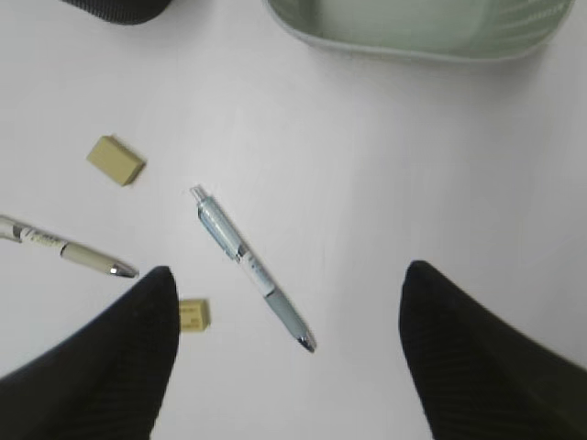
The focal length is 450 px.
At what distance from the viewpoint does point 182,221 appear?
324 mm

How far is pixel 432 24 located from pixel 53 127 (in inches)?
10.45

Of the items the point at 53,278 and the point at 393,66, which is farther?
the point at 53,278

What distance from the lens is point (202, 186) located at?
0.32 metres

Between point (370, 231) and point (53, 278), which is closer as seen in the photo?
point (370, 231)

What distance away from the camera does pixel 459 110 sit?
0.29 meters

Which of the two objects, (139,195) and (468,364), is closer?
(468,364)

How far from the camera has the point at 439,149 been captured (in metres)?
0.30

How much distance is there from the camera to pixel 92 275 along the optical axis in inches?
13.30

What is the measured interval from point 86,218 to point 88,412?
28.7 centimetres

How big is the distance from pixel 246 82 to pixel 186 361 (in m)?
0.21

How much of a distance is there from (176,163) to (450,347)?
0.26m

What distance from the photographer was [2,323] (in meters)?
0.35

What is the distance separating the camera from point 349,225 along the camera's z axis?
0.31m

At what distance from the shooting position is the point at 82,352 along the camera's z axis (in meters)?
0.08

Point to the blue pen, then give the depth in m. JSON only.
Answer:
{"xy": [252, 266], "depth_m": 0.321}

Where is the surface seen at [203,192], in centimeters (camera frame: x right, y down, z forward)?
(-6.5, -0.7, 31.7)

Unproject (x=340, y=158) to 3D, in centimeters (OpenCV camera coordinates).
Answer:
(3.1, -3.1, 30.6)
